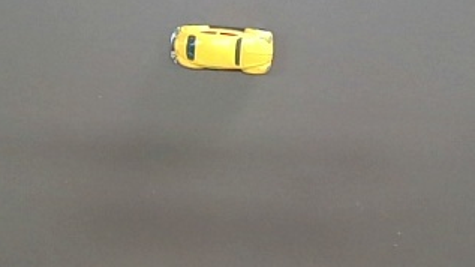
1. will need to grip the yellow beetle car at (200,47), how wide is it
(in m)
Best guess: 0.044 meters.
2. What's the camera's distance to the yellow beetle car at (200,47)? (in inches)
23.9 inches.
